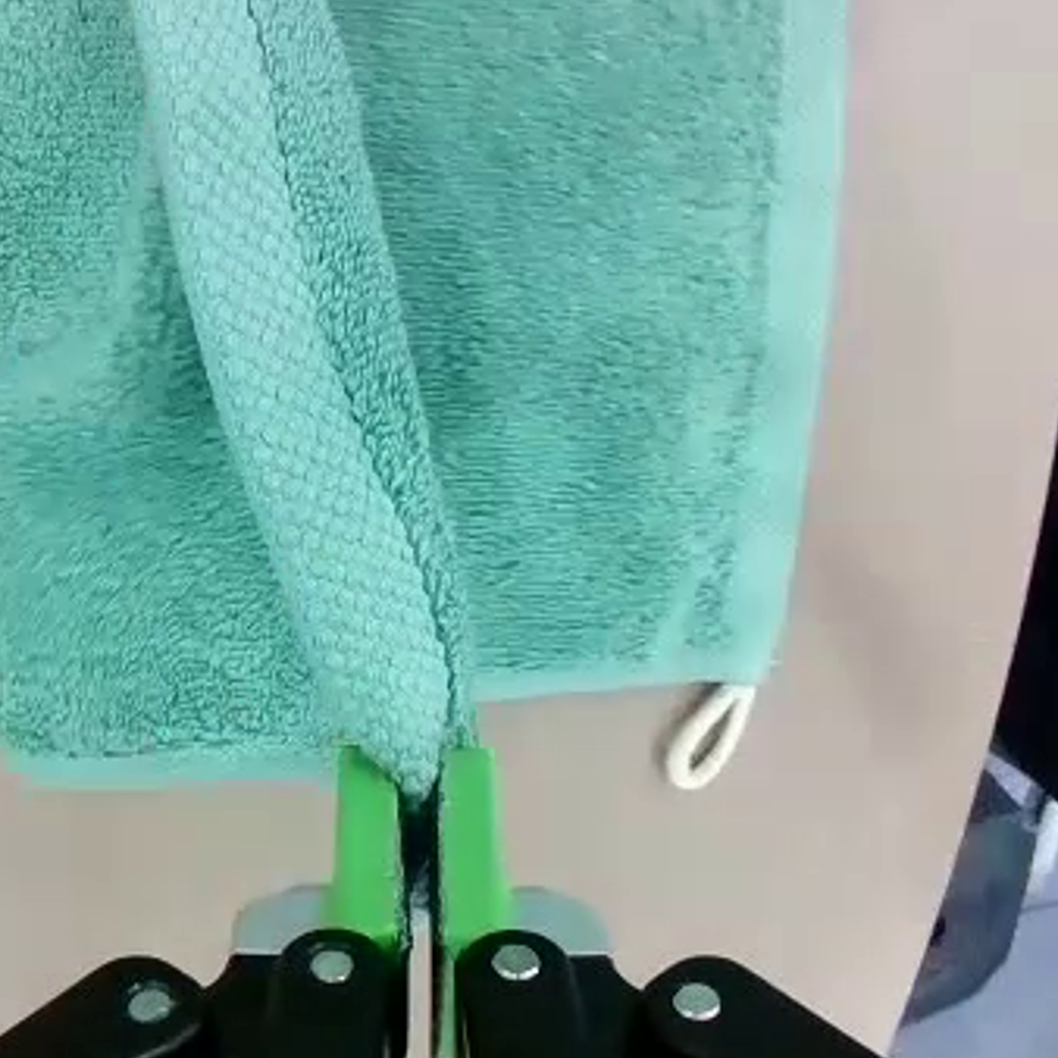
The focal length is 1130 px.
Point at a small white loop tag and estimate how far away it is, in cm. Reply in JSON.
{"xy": [705, 734], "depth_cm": 28.1}
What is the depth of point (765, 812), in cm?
29.8
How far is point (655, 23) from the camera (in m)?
0.22
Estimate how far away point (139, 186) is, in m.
0.19
